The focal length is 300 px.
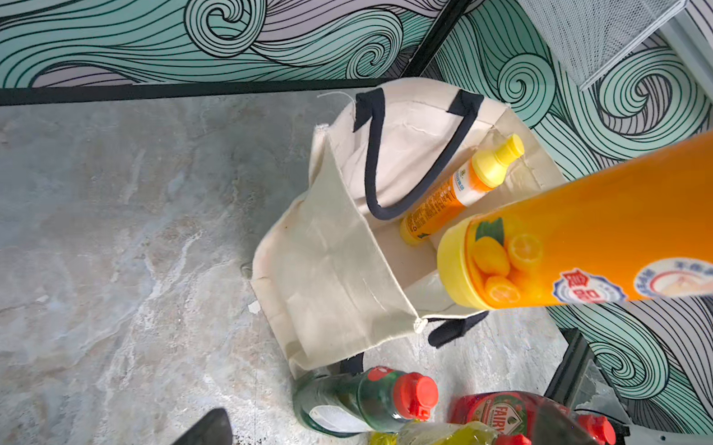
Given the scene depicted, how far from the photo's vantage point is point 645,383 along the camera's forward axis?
60.5cm

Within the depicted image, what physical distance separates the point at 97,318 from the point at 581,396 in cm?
81.0

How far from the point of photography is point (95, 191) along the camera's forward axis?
1.221ft

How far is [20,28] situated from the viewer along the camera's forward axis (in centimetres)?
36.7

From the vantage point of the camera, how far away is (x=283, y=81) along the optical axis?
61.6 centimetres

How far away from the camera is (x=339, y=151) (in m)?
0.260

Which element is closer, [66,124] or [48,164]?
[48,164]

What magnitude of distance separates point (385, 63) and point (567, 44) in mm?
386

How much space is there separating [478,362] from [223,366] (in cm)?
40.4

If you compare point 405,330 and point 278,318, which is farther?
point 278,318

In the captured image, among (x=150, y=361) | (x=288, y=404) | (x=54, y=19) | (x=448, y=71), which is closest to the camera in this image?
(x=150, y=361)

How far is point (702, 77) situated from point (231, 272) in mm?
733

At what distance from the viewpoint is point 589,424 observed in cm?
28.6

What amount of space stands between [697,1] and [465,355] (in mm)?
622

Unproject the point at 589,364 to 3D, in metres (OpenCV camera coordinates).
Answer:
(0.544, 0.310, 0.641)

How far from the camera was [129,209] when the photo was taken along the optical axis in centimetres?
37.8

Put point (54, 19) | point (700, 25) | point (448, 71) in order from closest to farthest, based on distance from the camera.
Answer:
point (54, 19), point (700, 25), point (448, 71)

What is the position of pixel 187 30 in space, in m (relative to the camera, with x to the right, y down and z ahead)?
(-0.231, -0.248, 0.461)

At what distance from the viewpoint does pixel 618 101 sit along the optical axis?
0.535 meters

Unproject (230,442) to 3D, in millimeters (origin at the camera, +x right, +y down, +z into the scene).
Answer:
(-39, 64, 93)

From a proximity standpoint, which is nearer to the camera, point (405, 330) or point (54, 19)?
point (405, 330)

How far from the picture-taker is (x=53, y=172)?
1.192 feet

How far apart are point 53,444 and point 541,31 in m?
0.818
